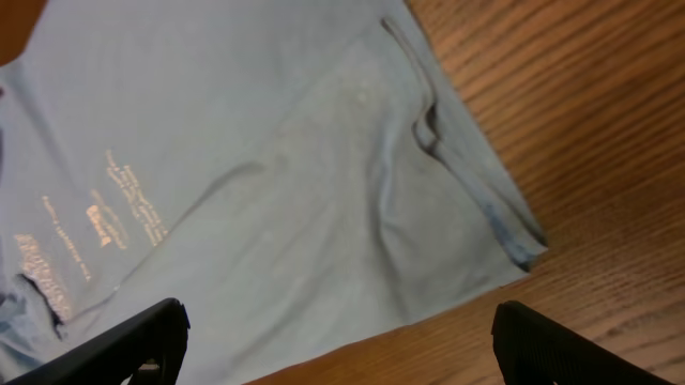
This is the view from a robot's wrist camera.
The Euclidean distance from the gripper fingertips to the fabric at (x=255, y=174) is 16.7 cm.
